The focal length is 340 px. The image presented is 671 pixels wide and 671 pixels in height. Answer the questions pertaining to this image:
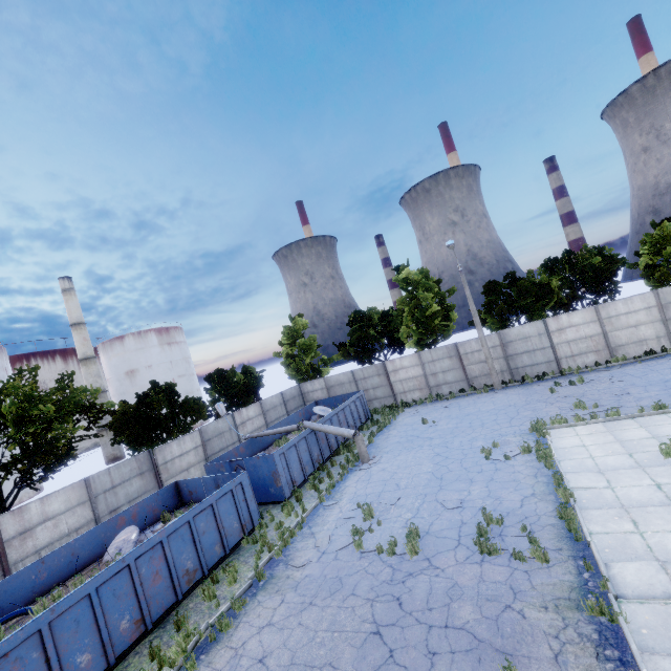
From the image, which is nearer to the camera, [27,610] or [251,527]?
[27,610]

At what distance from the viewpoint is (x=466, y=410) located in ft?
67.3

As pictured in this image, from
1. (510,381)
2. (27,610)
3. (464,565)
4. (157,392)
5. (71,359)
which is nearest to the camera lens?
(464,565)

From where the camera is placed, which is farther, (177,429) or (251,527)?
(177,429)

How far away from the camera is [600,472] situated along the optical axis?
10.3 meters

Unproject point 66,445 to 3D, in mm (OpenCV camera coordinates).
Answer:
(-13814, 5628, 17234)

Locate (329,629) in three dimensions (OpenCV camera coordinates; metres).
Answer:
(-0.13, 6.61, 7.54)

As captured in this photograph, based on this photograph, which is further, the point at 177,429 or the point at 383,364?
the point at 383,364

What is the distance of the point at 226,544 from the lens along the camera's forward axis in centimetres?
1179

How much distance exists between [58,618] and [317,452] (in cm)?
1169

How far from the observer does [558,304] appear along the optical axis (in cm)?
2645

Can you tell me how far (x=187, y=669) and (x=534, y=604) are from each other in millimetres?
7683

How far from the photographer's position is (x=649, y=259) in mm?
24453

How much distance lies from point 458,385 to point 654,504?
16879 mm

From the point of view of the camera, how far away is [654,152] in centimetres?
7775

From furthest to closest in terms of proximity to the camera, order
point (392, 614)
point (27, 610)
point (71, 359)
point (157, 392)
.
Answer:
point (71, 359) > point (157, 392) > point (27, 610) > point (392, 614)

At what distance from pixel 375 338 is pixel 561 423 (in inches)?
807

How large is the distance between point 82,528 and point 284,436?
34.1ft

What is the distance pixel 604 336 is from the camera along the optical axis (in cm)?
2116

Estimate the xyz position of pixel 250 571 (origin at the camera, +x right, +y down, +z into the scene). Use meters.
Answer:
(-2.71, 7.50, 10.65)

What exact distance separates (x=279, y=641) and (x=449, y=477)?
307 inches

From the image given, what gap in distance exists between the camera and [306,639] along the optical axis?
748 centimetres

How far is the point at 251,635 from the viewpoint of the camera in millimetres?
8047
